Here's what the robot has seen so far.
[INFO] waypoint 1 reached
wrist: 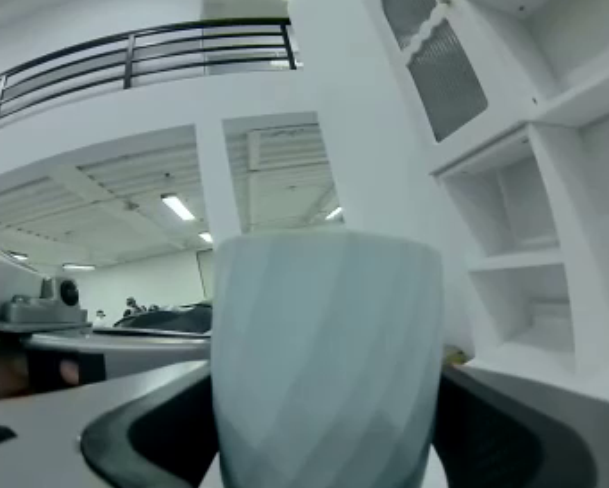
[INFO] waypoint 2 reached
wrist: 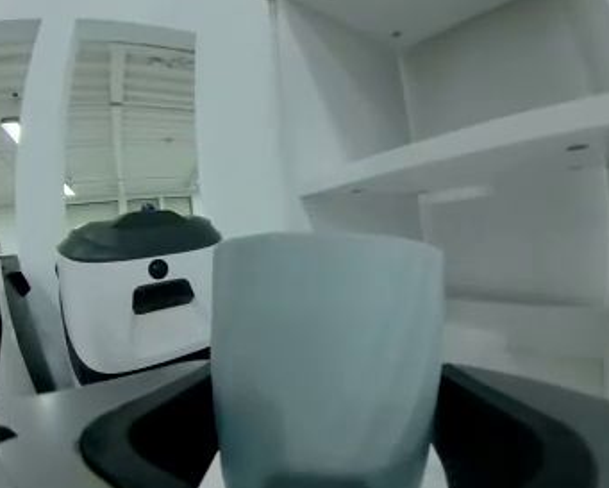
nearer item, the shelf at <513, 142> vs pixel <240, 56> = the shelf at <513, 142>
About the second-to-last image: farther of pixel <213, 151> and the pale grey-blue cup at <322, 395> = pixel <213, 151>
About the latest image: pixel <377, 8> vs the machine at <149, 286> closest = pixel <377, 8>
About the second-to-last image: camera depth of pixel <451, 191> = 0.62 metres
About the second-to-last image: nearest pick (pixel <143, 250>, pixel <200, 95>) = pixel <200, 95>
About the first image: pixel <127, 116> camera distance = 1.82 metres
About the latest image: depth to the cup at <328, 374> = 0.06 metres
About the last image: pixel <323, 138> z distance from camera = 0.28 metres
